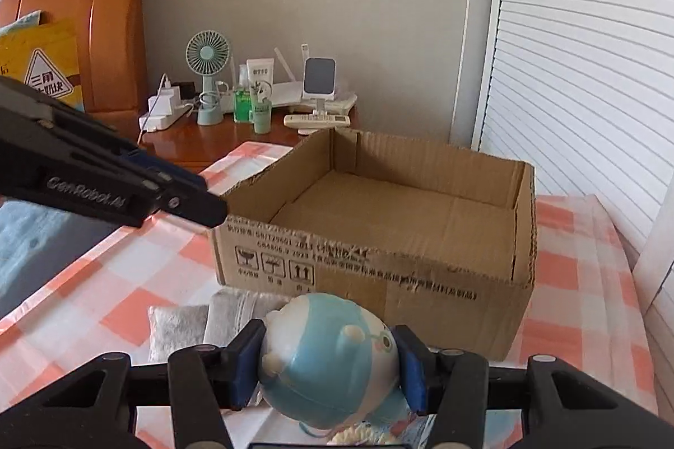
Input: To put the small fan at column 208, row 49 where the blue-and-cream plush toy at column 330, row 365 is, should it go right or left in the photo?
A. right B. left
Output: A
Input: Locate the small fan at column 208, row 49 first; is the box at column 417, row 231 on its left or right side in the image?
A. left B. right
Output: B
Input: From where the camera sits, is the blue-and-cream plush toy at column 330, row 365 farther or closer than the small fan at column 208, row 49?
A. farther B. closer
Output: B
Input: Quick one: is the small fan at column 208, row 49 farther from the lens than the box at column 417, row 231, or closer?
A. farther B. closer
Output: A
